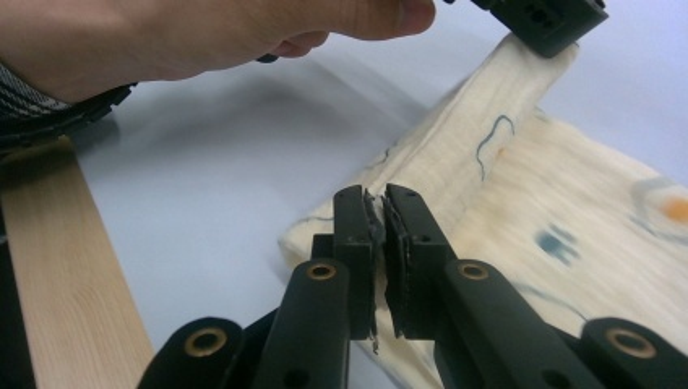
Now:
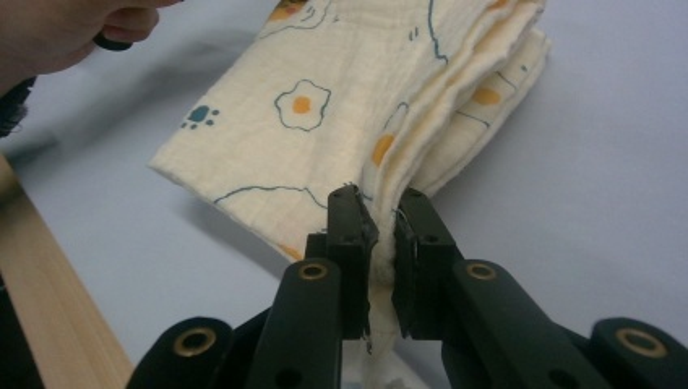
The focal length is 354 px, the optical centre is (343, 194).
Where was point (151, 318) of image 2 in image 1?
out of view
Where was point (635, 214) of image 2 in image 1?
out of view
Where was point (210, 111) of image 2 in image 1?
hidden
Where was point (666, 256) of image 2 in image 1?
out of view
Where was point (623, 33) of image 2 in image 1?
out of view
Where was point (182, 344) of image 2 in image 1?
on the gripper
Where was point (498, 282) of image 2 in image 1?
on the gripper
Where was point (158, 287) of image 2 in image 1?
out of view
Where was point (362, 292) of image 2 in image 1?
on the gripper
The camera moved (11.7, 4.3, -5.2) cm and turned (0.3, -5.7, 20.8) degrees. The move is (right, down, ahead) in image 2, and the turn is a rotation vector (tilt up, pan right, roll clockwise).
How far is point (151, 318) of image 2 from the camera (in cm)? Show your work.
In image 1: out of view, so can't triangulate
Depth by eye ≈ 16.5 cm
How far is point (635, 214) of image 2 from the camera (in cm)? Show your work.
In image 1: out of view, so can't triangulate
Depth by eye ≈ 11.9 cm
